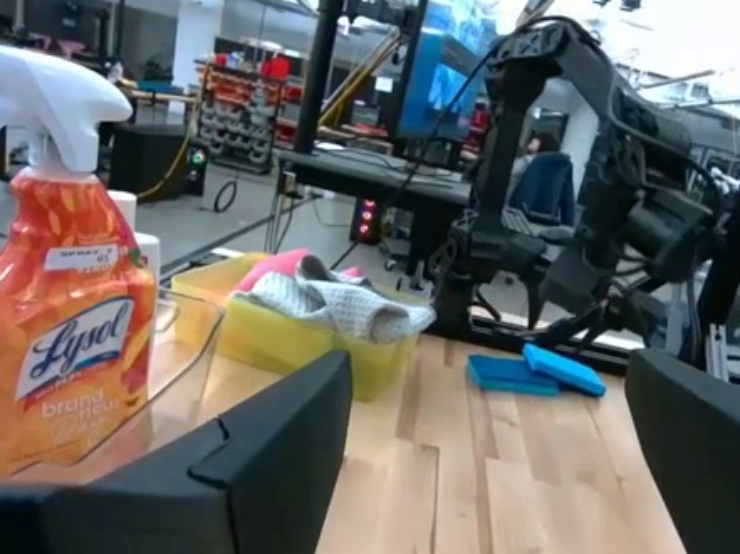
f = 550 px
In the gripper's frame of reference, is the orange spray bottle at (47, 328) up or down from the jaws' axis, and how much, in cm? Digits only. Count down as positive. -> 7.5
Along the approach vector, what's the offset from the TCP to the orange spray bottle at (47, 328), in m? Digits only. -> 0.174
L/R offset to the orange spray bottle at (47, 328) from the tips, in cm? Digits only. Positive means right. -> -23.2
